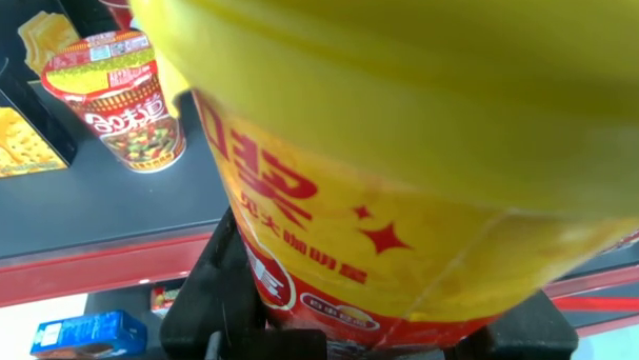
Prompt: Hey, which is nearer the camera, pixel (176, 317) or pixel (117, 215)?
Response: pixel (176, 317)

Prompt: Pixel (15, 206) is how far from the camera in inches? Roughly is fine.
Response: 12

Prompt: Can you tell how far pixel (16, 241) is from the camera in inches? Roughly is fine.
Response: 11

